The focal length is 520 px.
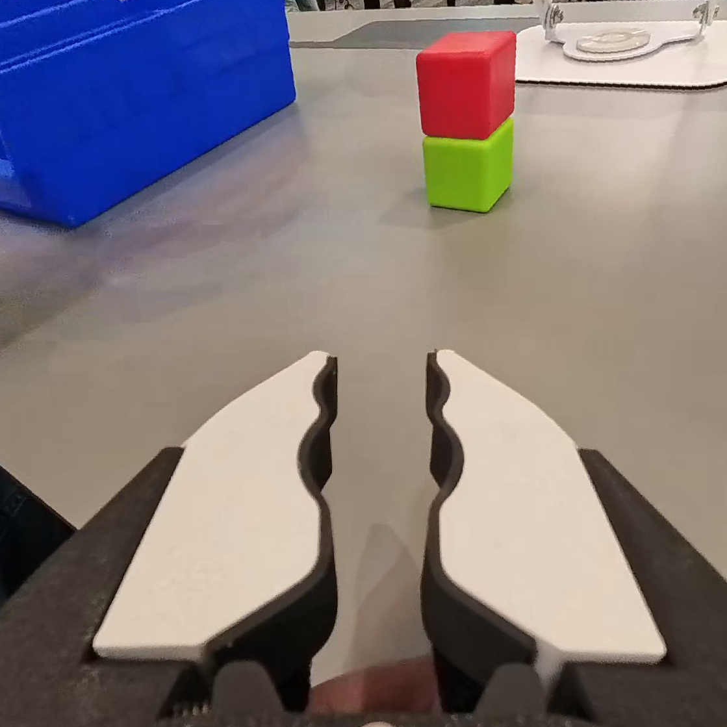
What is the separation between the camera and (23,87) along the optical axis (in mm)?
344

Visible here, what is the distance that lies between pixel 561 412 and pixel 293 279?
169mm

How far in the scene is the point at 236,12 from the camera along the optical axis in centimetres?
45.4

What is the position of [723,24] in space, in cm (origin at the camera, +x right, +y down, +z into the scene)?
(33.1, -30.7, 48.9)

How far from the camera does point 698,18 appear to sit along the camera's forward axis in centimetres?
46.3

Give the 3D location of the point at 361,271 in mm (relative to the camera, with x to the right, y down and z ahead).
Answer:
(0, -50, 298)

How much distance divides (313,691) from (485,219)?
10.35 inches

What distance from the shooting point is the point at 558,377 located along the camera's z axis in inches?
8.38

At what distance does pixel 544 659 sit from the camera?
59 millimetres

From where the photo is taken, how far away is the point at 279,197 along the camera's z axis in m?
0.388

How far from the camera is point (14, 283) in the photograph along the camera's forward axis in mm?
358

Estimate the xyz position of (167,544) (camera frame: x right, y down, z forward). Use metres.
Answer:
(-0.028, 0.026, 0.075)

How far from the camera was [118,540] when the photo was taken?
0.076 meters

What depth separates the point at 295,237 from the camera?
339 mm
